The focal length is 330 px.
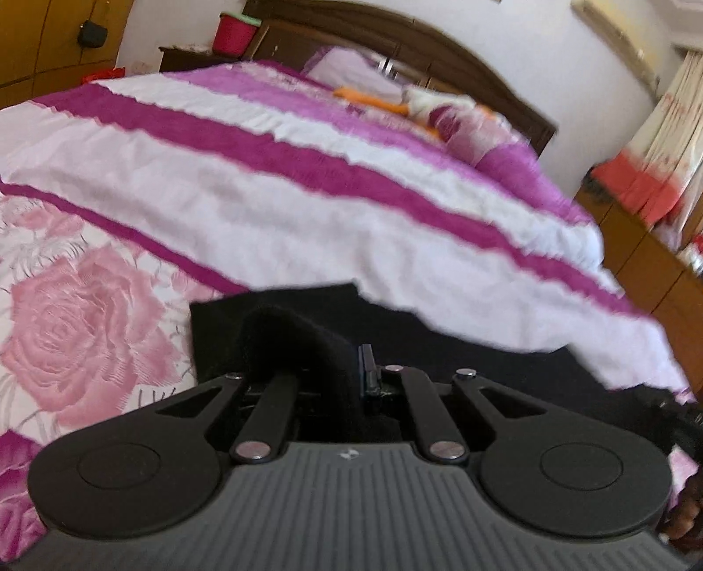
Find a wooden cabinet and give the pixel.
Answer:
(650, 263)

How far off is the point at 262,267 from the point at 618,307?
74.6cm

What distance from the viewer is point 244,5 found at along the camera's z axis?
1392 mm

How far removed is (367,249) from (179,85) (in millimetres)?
750

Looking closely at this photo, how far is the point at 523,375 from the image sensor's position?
25.1cm

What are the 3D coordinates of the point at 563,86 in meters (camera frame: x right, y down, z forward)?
(1.422, -1.262, 1.576)

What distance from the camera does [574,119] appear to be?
1693 mm

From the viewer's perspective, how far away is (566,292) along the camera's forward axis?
0.418 m

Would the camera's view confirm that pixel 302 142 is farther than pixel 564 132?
No

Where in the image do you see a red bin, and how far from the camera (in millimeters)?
(232, 35), 1348 millimeters

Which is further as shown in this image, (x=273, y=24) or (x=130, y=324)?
(x=273, y=24)

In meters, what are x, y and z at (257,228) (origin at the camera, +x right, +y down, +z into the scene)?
(-0.079, -0.040, 0.268)

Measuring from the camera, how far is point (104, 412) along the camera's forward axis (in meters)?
0.111

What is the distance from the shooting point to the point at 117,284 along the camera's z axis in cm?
16.7

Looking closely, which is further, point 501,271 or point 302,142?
point 302,142

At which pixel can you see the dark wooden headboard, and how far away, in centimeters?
(439, 48), 153.0 centimeters

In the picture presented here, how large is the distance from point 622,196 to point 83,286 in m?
2.486

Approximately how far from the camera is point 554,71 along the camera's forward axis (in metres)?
1.530

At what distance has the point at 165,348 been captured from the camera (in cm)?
15.5

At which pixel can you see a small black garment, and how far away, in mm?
(437, 338), 243 mm

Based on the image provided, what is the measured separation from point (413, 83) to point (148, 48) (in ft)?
5.847
